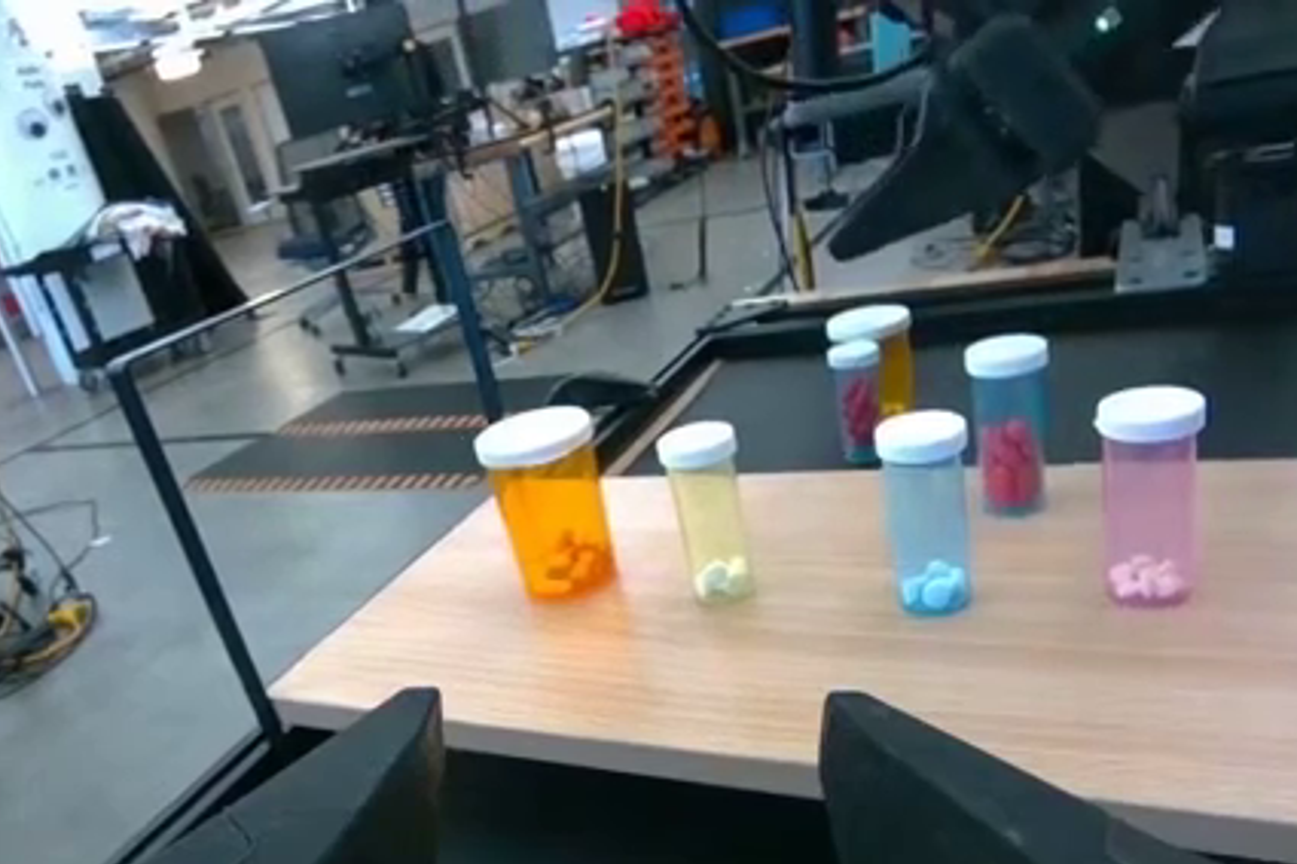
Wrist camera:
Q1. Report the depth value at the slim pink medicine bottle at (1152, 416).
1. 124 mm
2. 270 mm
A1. 2

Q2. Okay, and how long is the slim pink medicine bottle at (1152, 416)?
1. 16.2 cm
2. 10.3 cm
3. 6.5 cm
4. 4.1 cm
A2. 3

